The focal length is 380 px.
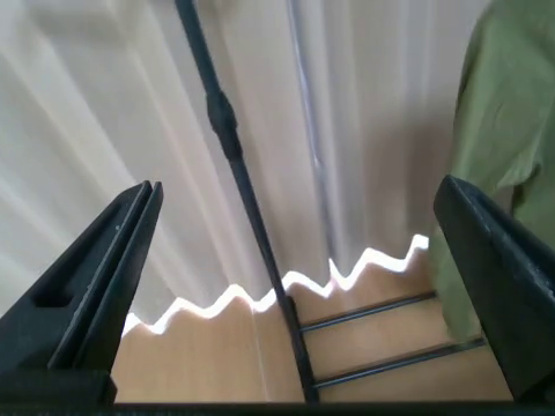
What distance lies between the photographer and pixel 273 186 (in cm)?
92.3

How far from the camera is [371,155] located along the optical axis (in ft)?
2.88

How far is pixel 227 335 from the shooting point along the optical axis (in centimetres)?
115.1

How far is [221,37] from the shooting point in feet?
2.11

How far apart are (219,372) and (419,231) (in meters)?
0.71

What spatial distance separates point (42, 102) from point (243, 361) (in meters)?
0.83

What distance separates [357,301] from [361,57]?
0.72m

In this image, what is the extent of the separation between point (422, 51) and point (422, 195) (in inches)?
16.28

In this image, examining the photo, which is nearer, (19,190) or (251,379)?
(19,190)

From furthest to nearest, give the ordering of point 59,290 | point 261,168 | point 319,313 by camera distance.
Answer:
point 319,313, point 261,168, point 59,290

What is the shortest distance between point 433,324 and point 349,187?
18.62 inches

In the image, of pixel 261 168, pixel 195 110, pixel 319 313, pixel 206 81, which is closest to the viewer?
pixel 206 81

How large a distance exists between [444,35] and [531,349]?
2.411ft

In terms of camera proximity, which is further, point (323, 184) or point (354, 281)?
point (354, 281)

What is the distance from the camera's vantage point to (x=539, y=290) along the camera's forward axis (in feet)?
0.35

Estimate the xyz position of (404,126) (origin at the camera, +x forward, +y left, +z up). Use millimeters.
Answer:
(834, -277, 179)

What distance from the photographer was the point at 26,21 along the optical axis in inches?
20.72

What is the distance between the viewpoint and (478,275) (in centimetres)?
13.3

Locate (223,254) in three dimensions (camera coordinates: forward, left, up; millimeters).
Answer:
(1084, 155, -133)

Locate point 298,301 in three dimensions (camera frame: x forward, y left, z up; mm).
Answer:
(1181, -65, -289)

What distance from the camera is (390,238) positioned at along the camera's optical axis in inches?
44.45

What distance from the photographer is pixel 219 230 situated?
3.209 ft

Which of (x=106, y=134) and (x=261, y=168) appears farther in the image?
(x=261, y=168)
